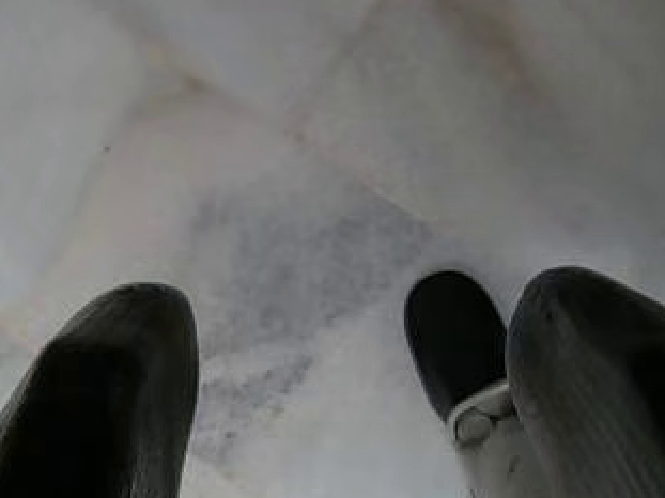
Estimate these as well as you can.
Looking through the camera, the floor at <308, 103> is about 682 millimetres away.
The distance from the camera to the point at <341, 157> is 679 millimetres.
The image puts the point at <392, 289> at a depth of 672 millimetres.
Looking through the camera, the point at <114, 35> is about 696 millimetres away.
